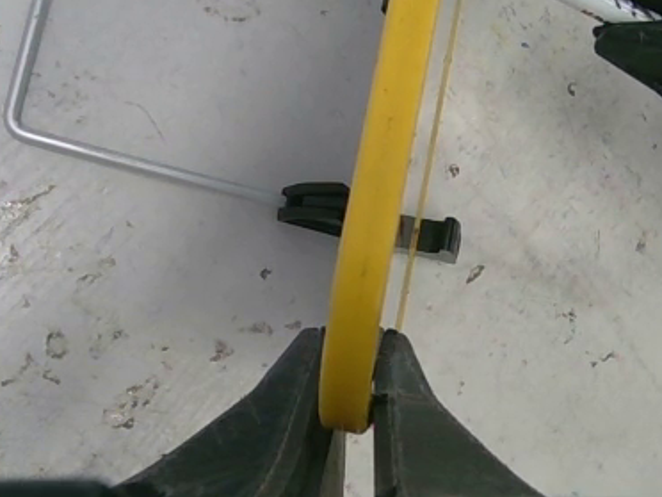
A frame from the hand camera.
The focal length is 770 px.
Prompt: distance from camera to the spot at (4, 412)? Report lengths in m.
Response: I'd say 0.253 m.

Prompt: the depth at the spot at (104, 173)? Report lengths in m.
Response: The depth is 0.270 m.

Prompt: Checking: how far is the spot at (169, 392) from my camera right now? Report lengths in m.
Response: Around 0.273 m.

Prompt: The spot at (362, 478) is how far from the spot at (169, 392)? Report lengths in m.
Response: approx 0.205 m

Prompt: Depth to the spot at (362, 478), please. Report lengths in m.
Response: It's 0.078 m away.

